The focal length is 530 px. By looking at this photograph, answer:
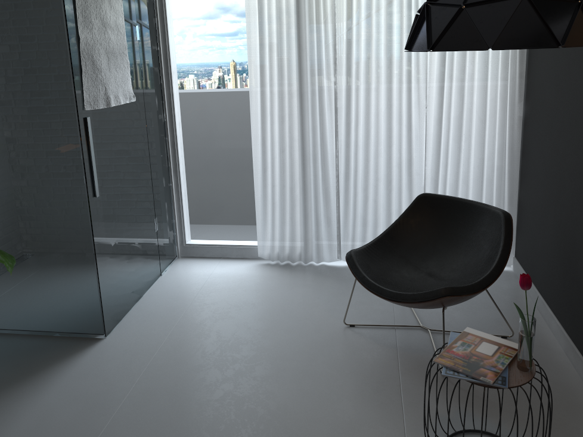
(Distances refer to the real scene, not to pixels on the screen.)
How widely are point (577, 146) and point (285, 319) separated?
1852mm

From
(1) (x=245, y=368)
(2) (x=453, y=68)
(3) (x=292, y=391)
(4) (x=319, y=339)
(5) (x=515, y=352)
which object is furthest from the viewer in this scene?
(2) (x=453, y=68)

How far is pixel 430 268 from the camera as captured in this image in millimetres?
3088

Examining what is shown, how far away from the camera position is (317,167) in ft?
12.4

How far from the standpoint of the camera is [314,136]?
368 cm

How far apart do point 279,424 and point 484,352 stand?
36.8 inches

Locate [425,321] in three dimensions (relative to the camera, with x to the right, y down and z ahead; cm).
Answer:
(78, 60, 316)

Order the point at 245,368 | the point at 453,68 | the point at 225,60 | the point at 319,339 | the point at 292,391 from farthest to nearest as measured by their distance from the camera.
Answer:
the point at 225,60 → the point at 453,68 → the point at 319,339 → the point at 245,368 → the point at 292,391

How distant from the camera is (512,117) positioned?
3.46 meters

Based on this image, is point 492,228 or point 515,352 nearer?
point 515,352

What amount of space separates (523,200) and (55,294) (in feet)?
9.77

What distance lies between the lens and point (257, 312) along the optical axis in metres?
3.34

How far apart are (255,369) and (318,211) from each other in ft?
4.66

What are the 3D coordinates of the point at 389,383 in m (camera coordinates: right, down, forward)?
(0.47, 0.79, 2.63)

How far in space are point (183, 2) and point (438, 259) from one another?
2.47 meters

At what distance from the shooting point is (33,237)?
2969 millimetres

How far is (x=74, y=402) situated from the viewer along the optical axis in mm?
2569

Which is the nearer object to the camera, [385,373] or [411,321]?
[385,373]

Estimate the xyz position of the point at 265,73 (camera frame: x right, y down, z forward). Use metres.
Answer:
(-0.18, -1.02, 3.60)

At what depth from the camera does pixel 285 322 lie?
3.21m

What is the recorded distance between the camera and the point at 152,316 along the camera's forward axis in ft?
10.9

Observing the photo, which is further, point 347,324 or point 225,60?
point 225,60

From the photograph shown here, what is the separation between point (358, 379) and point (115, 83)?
214 centimetres
